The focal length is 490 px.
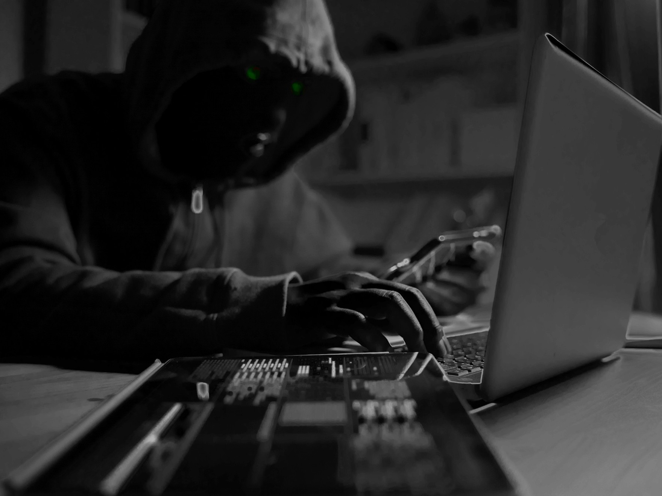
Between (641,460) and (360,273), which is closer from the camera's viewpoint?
(641,460)

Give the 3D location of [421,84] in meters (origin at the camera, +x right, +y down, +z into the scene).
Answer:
(0.41, -0.75, 2.22)

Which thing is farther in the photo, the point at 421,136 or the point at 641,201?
the point at 421,136

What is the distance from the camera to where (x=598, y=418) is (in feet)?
1.22

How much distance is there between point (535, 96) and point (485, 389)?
219mm

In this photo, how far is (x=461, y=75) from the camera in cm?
213

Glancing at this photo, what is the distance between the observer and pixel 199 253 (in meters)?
1.19

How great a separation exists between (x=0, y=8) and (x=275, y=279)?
6.11ft

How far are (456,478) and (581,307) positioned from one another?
33cm

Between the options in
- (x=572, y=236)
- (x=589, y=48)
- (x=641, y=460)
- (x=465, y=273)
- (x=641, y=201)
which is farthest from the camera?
(x=589, y=48)

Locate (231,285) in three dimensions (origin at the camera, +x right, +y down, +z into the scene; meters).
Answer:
(-0.12, 0.04, 0.57)

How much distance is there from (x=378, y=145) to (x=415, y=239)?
0.47 m

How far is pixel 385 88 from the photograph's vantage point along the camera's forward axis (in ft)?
7.51

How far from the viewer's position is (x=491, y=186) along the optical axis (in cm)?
206

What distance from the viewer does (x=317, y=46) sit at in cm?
96

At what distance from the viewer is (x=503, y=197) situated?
2.06 m

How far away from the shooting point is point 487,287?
40.7 inches

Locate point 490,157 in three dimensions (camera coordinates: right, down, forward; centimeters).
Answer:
(64, -36, 196)

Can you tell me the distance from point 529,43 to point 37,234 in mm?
1820

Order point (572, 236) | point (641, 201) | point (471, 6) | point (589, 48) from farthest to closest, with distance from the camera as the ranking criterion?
point (471, 6), point (589, 48), point (641, 201), point (572, 236)

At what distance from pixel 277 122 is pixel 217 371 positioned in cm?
73

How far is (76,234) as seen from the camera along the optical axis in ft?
3.19
